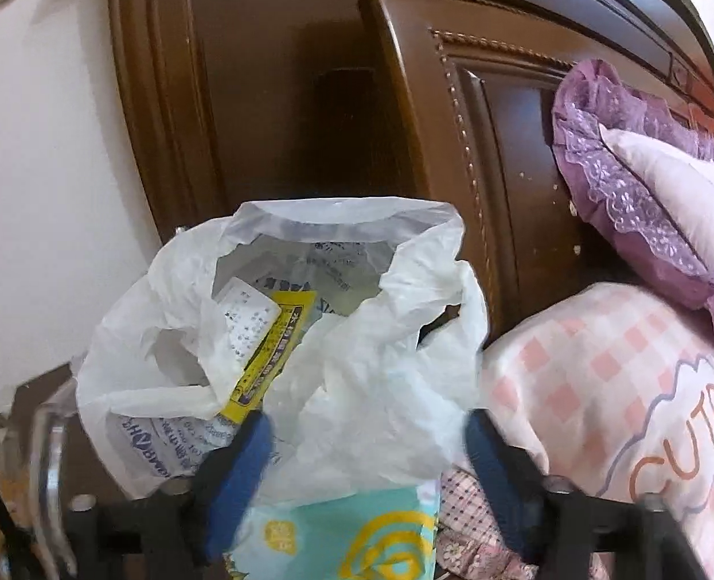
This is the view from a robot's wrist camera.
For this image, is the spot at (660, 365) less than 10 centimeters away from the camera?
no
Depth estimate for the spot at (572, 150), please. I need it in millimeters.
233 millimeters
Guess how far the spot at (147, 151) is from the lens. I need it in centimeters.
23.3 centimeters
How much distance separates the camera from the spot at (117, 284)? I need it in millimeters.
306 millimeters
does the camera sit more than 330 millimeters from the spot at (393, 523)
no
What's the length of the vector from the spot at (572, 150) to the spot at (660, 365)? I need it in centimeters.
18.0 centimeters
